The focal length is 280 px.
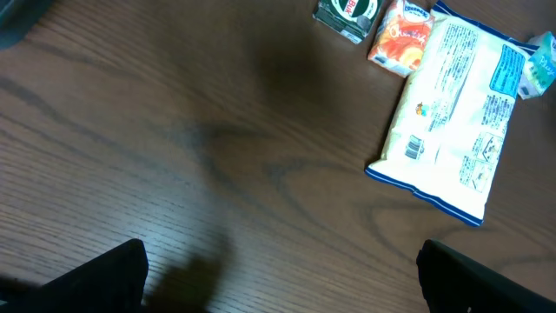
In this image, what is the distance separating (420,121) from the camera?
29.8 cm

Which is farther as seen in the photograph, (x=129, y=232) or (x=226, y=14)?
(x=226, y=14)

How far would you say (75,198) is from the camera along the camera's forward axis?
9.53 inches

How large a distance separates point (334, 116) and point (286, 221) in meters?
0.12

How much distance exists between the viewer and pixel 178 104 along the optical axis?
26.8 centimetres

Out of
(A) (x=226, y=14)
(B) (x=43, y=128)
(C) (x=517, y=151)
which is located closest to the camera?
(B) (x=43, y=128)

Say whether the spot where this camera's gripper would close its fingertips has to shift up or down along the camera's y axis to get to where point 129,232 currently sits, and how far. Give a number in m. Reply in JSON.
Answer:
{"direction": "down", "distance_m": 0.034}

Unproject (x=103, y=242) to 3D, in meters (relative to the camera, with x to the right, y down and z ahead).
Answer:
(-0.154, 0.074, 0.245)

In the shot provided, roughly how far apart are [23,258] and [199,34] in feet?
0.81

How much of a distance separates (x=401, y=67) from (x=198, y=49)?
0.22 m

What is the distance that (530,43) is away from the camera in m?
0.36

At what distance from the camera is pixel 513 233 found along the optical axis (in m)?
0.36

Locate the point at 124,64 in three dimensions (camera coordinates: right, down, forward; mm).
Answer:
(-143, -85, 259)

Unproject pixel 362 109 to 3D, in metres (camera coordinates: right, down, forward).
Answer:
(0.094, -0.054, 0.318)

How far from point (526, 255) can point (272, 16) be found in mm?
438

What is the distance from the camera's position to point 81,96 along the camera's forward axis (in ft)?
0.81

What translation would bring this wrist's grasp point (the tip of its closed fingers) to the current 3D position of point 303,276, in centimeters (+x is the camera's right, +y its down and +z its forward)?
(2.6, 8.9, 19.4)

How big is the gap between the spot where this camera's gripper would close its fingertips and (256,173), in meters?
0.19

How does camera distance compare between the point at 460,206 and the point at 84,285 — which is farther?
the point at 460,206

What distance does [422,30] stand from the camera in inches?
11.94

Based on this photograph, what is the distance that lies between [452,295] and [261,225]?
218 mm

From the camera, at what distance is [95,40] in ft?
0.83

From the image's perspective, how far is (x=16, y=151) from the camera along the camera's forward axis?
23.4 centimetres

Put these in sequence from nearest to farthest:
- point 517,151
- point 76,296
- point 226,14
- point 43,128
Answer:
1. point 76,296
2. point 43,128
3. point 226,14
4. point 517,151

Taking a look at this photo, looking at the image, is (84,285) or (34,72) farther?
(34,72)

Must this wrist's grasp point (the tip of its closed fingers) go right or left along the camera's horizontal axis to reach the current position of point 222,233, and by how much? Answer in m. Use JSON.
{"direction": "left", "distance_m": 0.054}

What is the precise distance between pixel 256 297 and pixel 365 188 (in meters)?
0.16
